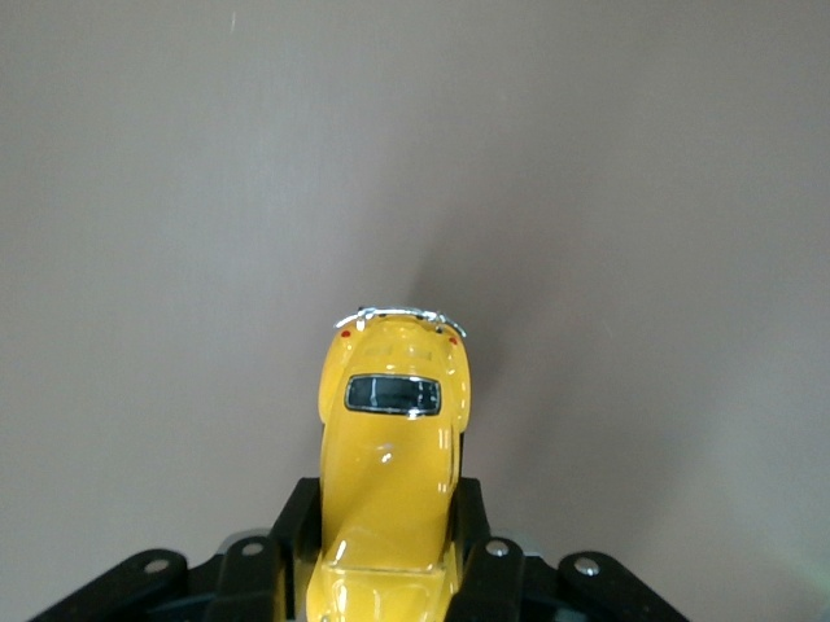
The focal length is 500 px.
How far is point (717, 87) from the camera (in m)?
0.325
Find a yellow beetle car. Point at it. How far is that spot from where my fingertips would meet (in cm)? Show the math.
Where the fingertips would meet: pixel (387, 506), depth ≈ 16.4 cm
Yellow beetle car: pixel (396, 369), depth ≈ 13.9 cm
Ahead = object depth − fingertip depth = 13.9 − 16.4 = -2.5 cm
Right of the fingertips ≈ 0.4 cm
Down from the fingertips ≈ -4.8 cm
Straight-line distance = √(ahead² + right² + down²) = √((-2.5)² + 0.4² + (-4.8)²) = 5.4 cm
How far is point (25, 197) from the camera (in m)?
0.286
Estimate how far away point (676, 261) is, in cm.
34.2
